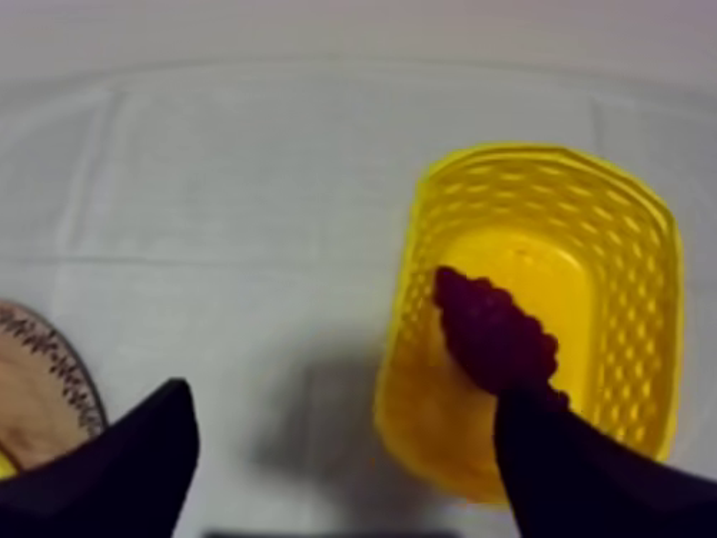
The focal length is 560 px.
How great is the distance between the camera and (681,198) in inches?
16.85

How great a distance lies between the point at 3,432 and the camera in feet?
1.232

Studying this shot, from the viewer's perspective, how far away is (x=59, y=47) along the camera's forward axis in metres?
0.475

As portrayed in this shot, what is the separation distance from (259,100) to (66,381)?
0.283 m

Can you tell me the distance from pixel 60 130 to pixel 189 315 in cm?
23.6

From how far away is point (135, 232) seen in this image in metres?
0.428

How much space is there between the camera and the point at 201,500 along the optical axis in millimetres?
360

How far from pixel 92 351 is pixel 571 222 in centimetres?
37.6

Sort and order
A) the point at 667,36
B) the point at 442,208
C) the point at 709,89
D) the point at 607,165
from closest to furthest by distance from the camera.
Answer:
the point at 607,165 → the point at 442,208 → the point at 667,36 → the point at 709,89

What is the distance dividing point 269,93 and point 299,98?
0.091 ft

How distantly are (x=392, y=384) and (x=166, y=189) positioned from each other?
262mm

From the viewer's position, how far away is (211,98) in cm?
46.6

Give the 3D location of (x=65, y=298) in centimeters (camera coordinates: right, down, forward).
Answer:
(-24.1, 2.4, 41.2)

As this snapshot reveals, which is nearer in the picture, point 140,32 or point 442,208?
point 442,208

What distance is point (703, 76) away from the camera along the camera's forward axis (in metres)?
0.448

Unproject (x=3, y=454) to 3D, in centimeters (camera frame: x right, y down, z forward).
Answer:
(-29.0, 15.1, 36.8)

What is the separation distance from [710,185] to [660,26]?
0.498ft

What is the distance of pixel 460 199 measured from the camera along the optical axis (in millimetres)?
366

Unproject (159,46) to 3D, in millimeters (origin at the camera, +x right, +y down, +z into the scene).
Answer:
(-191, -213, 480)

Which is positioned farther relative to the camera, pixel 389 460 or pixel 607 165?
pixel 389 460

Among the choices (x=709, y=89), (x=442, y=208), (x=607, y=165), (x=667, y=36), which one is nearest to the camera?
(x=607, y=165)

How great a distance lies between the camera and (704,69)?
1.444 feet
